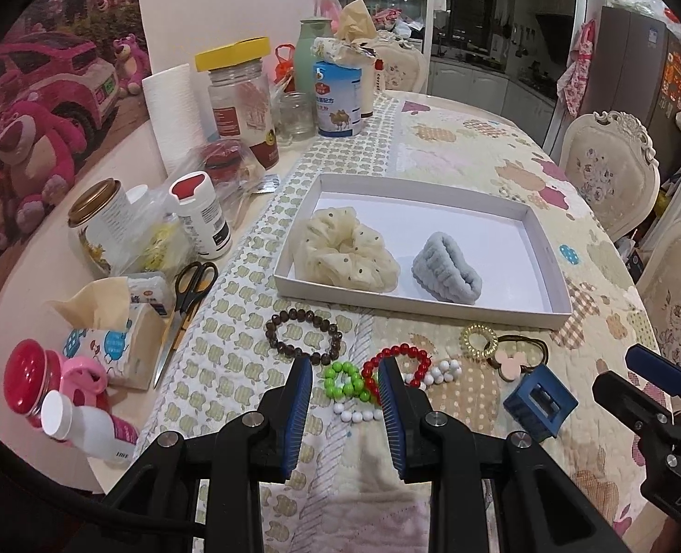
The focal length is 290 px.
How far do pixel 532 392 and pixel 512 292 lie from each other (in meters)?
0.13

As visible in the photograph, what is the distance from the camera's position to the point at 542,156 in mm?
578

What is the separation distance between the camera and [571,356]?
0.24m

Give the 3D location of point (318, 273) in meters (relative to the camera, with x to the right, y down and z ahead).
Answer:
(-0.022, -0.003, 0.279)

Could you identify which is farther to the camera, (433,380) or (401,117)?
(401,117)

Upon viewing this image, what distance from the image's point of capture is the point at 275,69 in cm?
65.8

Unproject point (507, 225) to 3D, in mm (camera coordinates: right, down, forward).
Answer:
(255, -81, 379)

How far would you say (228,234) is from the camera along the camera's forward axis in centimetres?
35.0

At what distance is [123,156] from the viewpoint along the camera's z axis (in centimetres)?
30.2

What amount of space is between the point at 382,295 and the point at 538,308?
201 millimetres

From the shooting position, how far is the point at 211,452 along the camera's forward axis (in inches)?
2.58

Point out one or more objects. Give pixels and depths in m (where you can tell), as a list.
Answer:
- paper roll (172, 115): 0.332 m
- brown bead bracelet (305, 336)
- grey-blue scrunchie (448, 268): 0.265 m
- blue square clip (539, 405): 0.195 m
- pink mouse tie (513, 359)
- gold coil tie (478, 340)

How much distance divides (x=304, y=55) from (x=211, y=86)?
0.32 m

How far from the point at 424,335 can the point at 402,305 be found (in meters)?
0.04

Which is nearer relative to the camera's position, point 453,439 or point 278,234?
point 453,439

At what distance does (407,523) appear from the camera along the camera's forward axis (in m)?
0.16

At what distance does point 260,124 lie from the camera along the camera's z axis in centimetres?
43.1

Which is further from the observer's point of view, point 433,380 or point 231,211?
point 231,211
